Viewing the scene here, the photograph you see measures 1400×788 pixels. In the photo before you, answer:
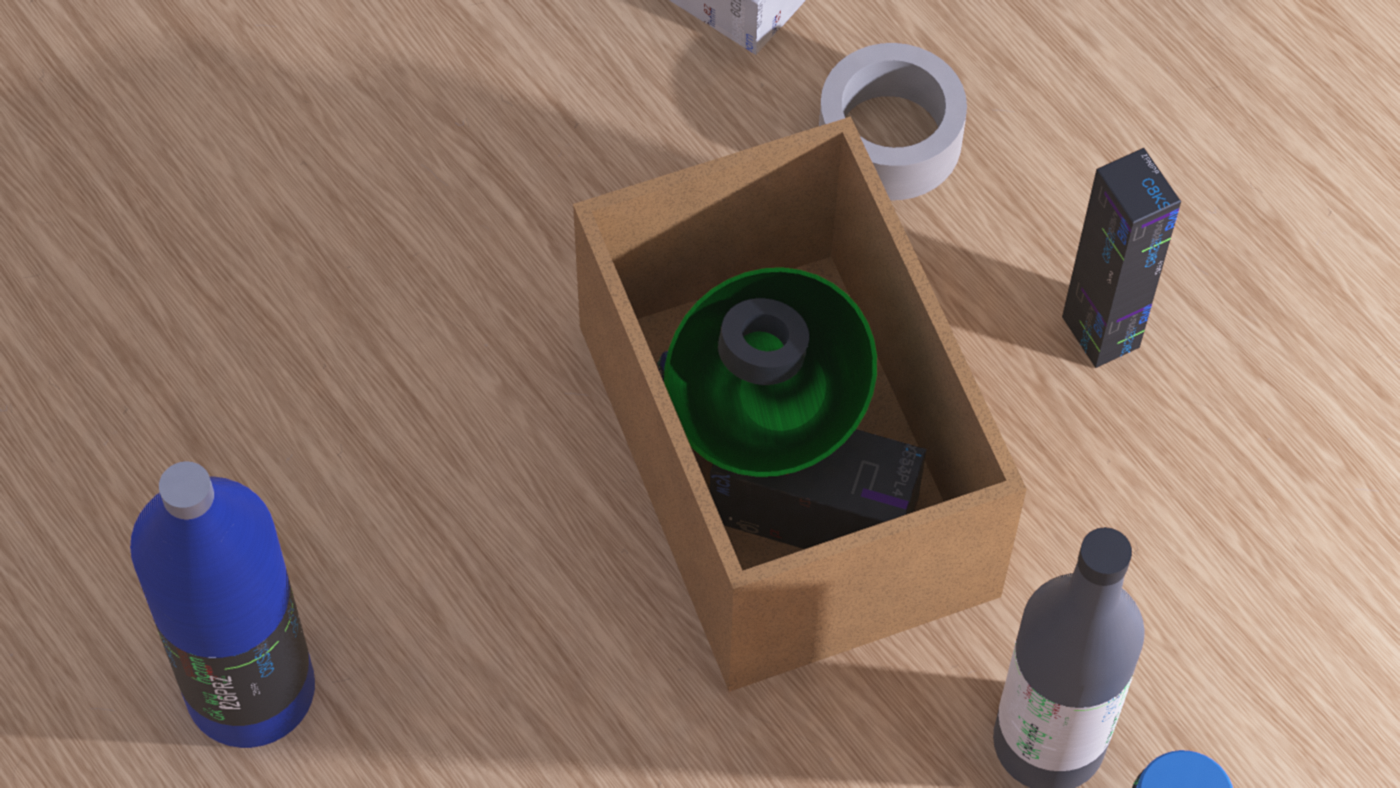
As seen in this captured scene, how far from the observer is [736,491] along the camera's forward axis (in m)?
2.057

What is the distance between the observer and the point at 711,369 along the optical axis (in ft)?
6.770

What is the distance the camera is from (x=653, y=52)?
2.298m

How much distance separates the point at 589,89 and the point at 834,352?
351 millimetres

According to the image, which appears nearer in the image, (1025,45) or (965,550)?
(965,550)

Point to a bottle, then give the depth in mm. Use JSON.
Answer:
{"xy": [223, 607], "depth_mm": 1836}

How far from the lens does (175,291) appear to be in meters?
2.198

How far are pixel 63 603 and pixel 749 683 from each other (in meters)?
0.472

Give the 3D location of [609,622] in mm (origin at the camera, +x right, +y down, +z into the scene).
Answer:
(-62, 156, 2080)

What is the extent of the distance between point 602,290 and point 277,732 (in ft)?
1.198

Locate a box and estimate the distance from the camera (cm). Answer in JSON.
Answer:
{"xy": [1120, 256], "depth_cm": 204.1}

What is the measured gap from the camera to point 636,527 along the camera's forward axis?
2114 mm

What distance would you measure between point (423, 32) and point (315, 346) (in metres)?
0.279

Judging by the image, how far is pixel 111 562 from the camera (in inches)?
82.60

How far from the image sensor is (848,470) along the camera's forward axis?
6.706ft

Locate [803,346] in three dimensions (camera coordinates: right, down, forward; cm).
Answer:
(6.9, -3.2, 202.9)

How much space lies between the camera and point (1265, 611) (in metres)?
2.088
